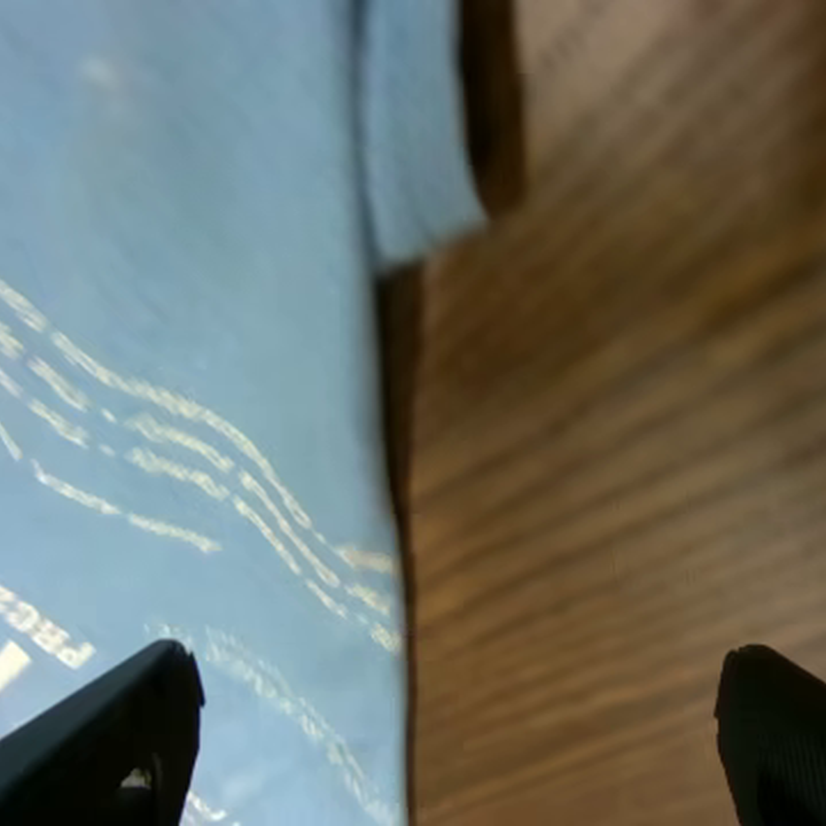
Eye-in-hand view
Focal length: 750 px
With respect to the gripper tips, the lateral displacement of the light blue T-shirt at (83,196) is 7.4 centimetres to the left.
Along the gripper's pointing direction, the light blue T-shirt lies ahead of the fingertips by 7.9 centimetres.
